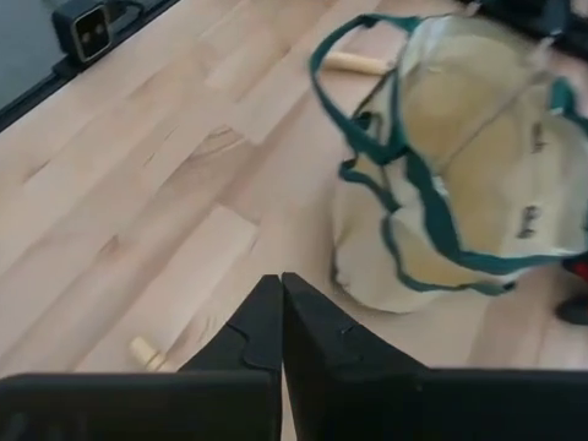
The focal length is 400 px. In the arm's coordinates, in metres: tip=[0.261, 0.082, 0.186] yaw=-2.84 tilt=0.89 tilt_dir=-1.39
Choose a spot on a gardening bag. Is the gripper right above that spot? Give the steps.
Gardening bag: pixel (468, 207)
Going straight down, the gripper lands at: (218, 389)
Offset right in the image ≈ 0.193 m
Offset up in the image ≈ 0.133 m
Image right, in the arm's axes = (cos(yaw), sin(yaw)) = (cos(-2.84), sin(-2.84)) = (-0.955, -0.297)
Image up, in the arm's axes = (-sin(yaw), cos(yaw)) = (0.297, -0.955)
Move = offset right × image right + offset up × image up = 0.193 × (-0.955, -0.297) + 0.133 × (0.297, -0.955) = (-0.145, -0.184) m
Goal = tip + move = (0.261, 0.082) + (-0.145, -0.184) = (0.116, -0.102) m
Length of the move = √((-0.145)² + (-0.184)²) = 0.234 m
Lined up (within 0.02 m)? 0.234 ≥ 0.02, so no
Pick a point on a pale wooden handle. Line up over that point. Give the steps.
Pale wooden handle: pixel (339, 60)
Going straight down, the gripper lands at: (218, 389)
Offset right in the image ≈ 0.125 m
Offset up in the image ≈ 0.345 m
Image right, in the arm's axes = (cos(yaw), sin(yaw)) = (cos(-2.84), sin(-2.84)) = (-0.955, -0.297)
Image up, in the arm's axes = (-sin(yaw), cos(yaw)) = (0.297, -0.955)
Move = offset right × image right + offset up × image up = 0.125 × (-0.955, -0.297) + 0.345 × (0.297, -0.955) = (-0.017, -0.367) m
Goal = tip + move = (0.261, 0.082) + (-0.017, -0.367) = (0.244, -0.285) m
Length of the move = √((-0.017)² + (-0.367)²) = 0.367 m
Lined up to begin with (within 0.02 m)? 0.367 ≥ 0.02, so no
